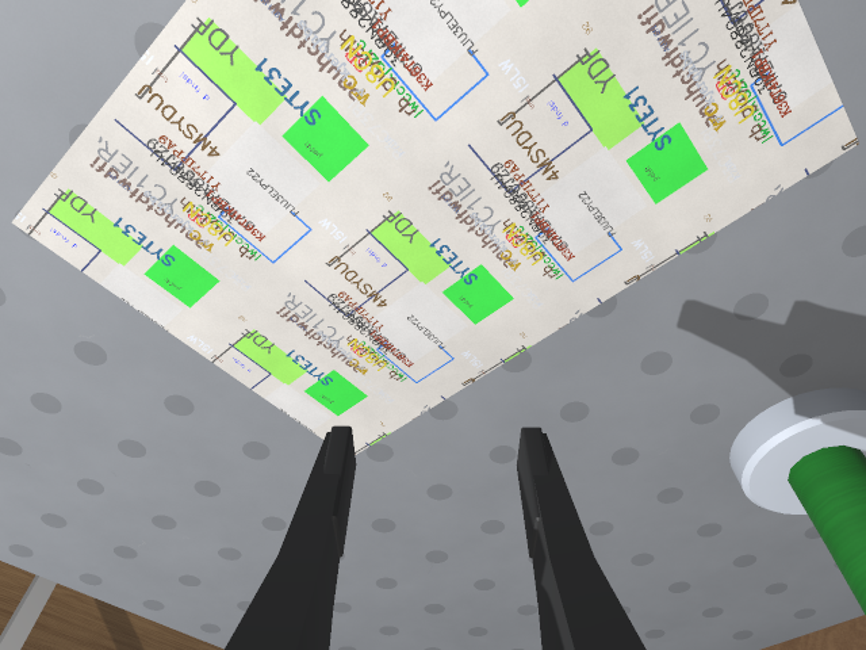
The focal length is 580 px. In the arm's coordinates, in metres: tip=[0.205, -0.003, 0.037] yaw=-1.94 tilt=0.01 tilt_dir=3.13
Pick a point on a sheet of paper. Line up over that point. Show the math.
Sheet of paper: at (425, 179)
Spot straight below the gripper: (435, 209)
Gap right in the picture ≈ -0.004 m
Gap up in the picture ≈ 0.013 m
Picture right, in the arm's axes = (cos(yaw), sin(yaw)) = (cos(-1.94), sin(-1.94)) = (-0.361, -0.933)
Picture up, in the arm's axes = (-sin(yaw), cos(yaw)) = (0.933, -0.361)
Move = gap right × picture right + gap up × picture up = -0.004 × (-0.361, -0.933) + 0.013 × (0.933, -0.361) = (0.014, -0.001) m
Goal = tip + move = (0.205, -0.003) + (0.014, -0.001) = (0.219, -0.004) m
Distance to move = √(0.014² + (-0.001)²) = 0.014 m
Already lined up (within 0.02 m)? 0.014 < 0.02, so yes
